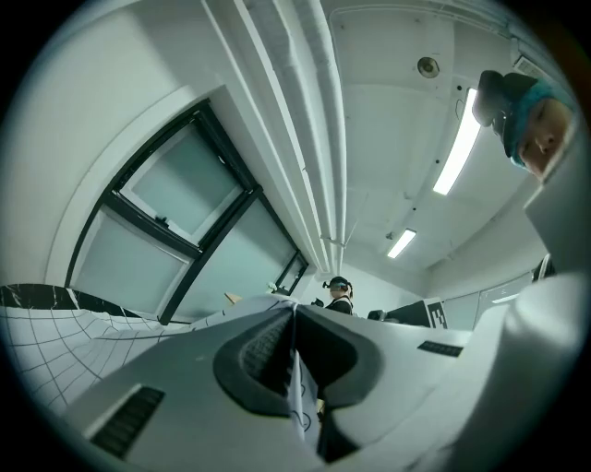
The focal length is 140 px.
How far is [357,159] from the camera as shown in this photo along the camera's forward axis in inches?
81.84

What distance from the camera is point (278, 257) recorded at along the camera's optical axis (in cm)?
236.2

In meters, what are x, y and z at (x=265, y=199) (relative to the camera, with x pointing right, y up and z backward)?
(-0.337, 0.388, -1.570)

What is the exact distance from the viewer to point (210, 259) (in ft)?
4.16

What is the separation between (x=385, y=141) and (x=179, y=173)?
7.966 ft

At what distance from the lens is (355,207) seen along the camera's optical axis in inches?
123.31

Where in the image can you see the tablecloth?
(300, 406)

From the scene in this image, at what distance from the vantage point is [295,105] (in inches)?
25.69

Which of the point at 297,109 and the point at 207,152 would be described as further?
the point at 207,152

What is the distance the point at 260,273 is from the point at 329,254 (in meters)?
1.49

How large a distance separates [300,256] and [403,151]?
8.879 ft

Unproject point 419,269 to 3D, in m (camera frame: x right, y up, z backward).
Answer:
(4.074, -1.203, -3.548)

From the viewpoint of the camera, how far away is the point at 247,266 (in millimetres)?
1771

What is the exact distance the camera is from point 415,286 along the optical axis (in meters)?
3.45

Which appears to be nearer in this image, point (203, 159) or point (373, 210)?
point (203, 159)

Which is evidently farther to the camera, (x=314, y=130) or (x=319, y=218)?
(x=319, y=218)

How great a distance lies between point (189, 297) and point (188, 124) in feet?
5.07

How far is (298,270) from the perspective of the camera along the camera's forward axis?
3.42 meters
